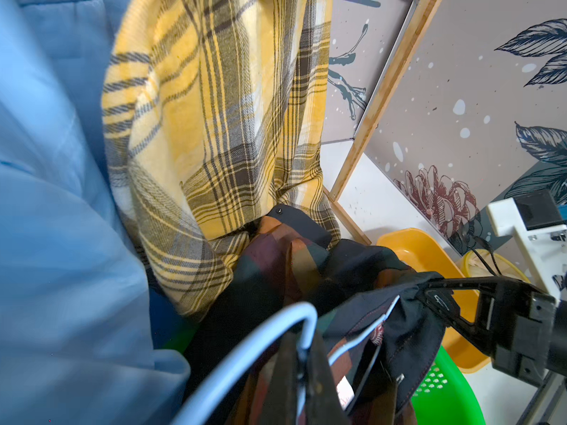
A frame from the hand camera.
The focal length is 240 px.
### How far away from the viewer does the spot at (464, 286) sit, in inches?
Around 9.0 inches.

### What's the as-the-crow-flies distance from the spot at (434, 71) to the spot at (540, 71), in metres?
Around 0.215 metres.

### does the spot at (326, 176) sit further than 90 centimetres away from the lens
No.

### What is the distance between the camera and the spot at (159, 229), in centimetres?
Around 13.9 centimetres.

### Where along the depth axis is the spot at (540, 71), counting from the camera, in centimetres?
Around 43.8 centimetres.

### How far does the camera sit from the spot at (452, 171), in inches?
Around 24.7 inches.

